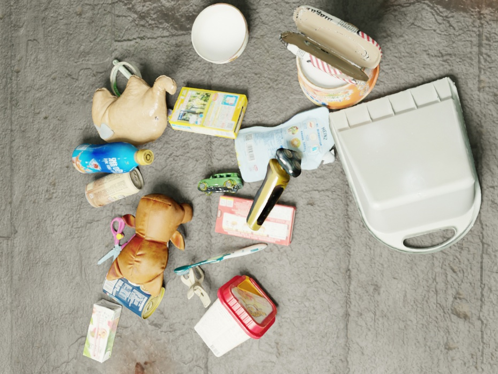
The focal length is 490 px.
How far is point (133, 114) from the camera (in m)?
0.961
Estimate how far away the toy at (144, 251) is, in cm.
99.7
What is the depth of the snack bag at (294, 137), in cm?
94.5
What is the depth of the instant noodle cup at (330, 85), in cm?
87.8
